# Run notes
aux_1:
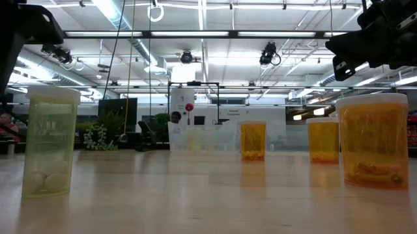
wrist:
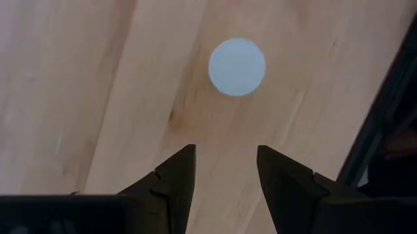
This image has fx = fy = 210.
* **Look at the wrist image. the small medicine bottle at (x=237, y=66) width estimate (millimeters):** 26
